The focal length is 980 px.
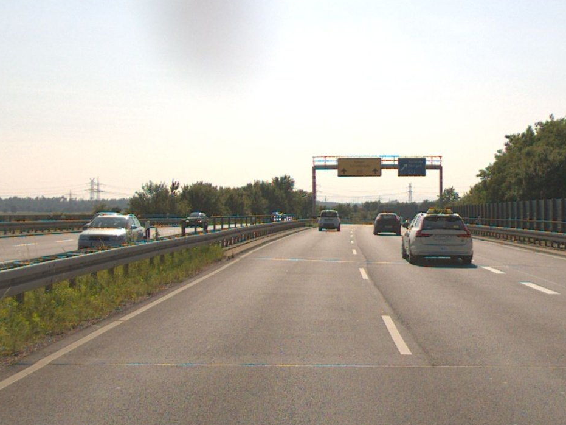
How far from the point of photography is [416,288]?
19.6m

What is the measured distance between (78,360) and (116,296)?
5807 millimetres

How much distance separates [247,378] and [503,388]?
2295mm

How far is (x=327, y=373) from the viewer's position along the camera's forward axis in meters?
9.33

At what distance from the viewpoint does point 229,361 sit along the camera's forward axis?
32.8 ft

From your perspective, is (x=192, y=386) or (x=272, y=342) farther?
(x=272, y=342)

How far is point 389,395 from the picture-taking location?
8.17 m

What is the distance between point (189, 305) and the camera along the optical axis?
623 inches

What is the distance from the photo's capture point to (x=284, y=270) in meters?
25.1

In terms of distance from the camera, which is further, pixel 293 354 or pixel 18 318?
pixel 18 318

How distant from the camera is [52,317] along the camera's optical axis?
12711 mm

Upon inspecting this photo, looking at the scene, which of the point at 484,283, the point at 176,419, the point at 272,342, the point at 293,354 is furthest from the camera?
the point at 484,283

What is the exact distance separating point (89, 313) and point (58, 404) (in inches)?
242

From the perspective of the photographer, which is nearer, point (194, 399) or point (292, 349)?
point (194, 399)

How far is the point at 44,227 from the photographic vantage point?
63.3m

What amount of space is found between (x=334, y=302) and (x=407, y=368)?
705cm

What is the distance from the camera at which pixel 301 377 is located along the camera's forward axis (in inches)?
358

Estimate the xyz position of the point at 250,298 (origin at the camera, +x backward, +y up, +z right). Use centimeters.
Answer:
(-1731, -143, -55)

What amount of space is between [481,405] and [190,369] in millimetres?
3142

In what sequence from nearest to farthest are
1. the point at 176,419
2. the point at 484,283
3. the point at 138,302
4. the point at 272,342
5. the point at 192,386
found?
the point at 176,419 → the point at 192,386 → the point at 272,342 → the point at 138,302 → the point at 484,283

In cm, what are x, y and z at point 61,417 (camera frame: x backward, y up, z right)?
(-749, -145, -163)

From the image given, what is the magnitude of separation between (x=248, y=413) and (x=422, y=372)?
7.95ft

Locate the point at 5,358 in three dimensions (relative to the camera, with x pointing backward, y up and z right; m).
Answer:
(-10.06, -1.38, -2.73)
